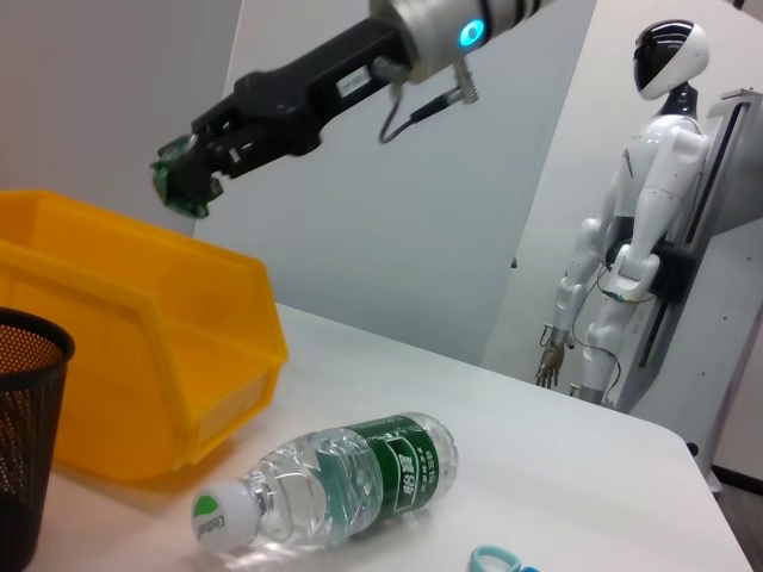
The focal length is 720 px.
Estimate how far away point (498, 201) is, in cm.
90.2
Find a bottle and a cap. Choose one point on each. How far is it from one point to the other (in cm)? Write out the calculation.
Bottle: at (335, 482), depth ≈ 39.2 cm
Cap: at (227, 515), depth ≈ 35.4 cm
Offset across the image ≈ 5.1 cm
Depth offset = 39.2 - 35.4 = 3.8 cm
Total distance = sqrt(offset across the image^2 + depth offset^2) = sqrt(5.1^2 + 3.8^2) = 6.4 cm
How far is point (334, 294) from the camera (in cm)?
92.6
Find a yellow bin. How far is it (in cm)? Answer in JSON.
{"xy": [192, 306], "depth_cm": 51.4}
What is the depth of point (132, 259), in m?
0.518
